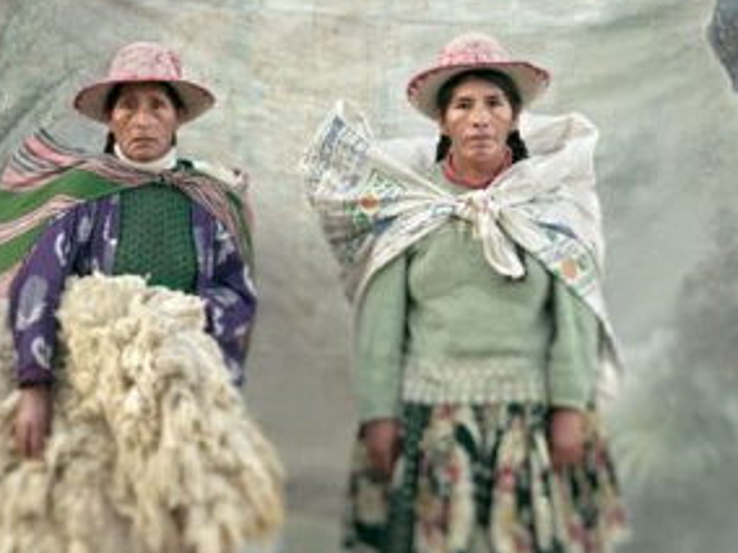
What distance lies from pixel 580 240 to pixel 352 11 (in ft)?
3.13

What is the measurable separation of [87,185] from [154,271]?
0.26 m

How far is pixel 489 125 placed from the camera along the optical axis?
5067 millimetres

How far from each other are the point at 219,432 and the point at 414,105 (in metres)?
1.02

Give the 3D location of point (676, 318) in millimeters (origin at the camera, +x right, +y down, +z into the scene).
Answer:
(779, 105, 5510)

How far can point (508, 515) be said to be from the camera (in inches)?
195

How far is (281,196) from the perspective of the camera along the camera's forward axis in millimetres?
5554

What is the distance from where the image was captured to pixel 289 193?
5.55 m

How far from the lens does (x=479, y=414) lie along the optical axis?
16.3 ft

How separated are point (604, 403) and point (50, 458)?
53.3 inches

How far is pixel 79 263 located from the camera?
5034mm

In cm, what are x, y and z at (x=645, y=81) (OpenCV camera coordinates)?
(71, -50, 561)

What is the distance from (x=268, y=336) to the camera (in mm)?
5462

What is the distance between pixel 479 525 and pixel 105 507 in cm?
85

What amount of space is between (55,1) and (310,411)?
4.06ft

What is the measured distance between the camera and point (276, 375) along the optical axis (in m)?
5.42

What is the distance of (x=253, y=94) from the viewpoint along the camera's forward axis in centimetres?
558

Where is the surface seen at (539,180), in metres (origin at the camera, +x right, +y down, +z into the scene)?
(0.40, -0.23, 5.09)
